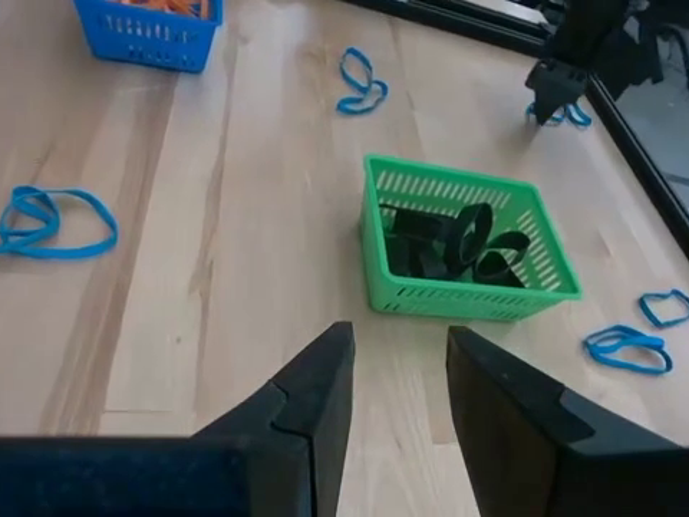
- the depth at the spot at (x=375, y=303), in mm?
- Around 318 mm.
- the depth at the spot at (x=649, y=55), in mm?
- Around 468 mm.
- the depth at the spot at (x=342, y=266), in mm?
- Around 344 mm.
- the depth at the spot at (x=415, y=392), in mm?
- Around 300 mm.
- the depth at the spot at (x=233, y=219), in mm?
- Around 341 mm.
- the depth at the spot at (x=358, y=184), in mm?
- Around 404 mm.
